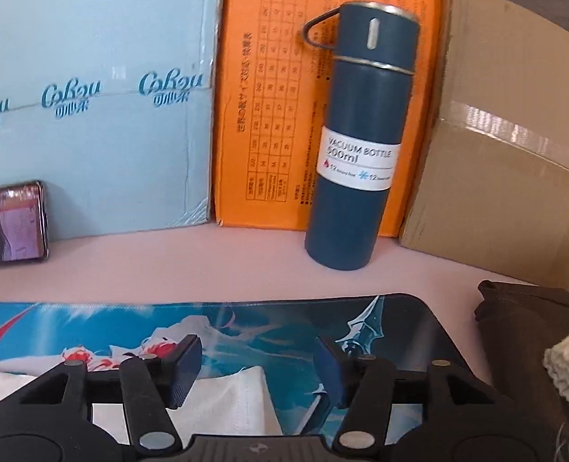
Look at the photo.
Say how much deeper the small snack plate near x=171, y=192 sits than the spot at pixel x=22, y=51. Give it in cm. I can't answer that: there isn't a small snack plate in the photo.
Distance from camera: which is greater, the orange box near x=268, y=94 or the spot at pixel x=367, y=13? The orange box near x=268, y=94
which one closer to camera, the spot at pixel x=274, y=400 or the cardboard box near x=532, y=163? The spot at pixel x=274, y=400
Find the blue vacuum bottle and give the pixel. x=359, y=140
